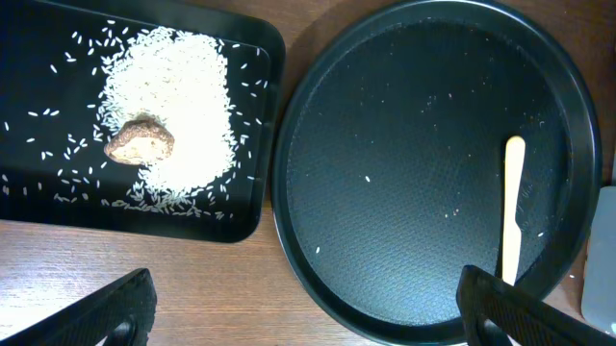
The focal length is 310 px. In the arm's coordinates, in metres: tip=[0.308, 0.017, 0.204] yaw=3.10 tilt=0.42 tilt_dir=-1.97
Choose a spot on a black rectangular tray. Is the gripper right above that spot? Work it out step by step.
Black rectangular tray: at (39, 23)
Where the gripper would land: (274, 195)
Error right in the picture ≈ -0.196 m
Error up in the picture ≈ 0.147 m
Picture right, in the arm's axes = (cos(yaw), sin(yaw)) = (cos(3.10), sin(3.10)) = (-0.999, 0.042)
Picture up, in the arm's axes = (-sin(yaw), cos(yaw)) = (-0.042, -0.999)
Move = error right · picture right + error up · picture up = -0.196 · (-0.999, 0.042) + 0.147 · (-0.042, -0.999) = (0.190, -0.155) m
Goal = tip + move = (0.308, 0.017) + (0.190, -0.155) = (0.498, -0.138) m
Distance to move = √(0.190² + (-0.155)²) = 0.245 m
Lined up (within 0.02 m)? 0.245 ≥ 0.02, so no
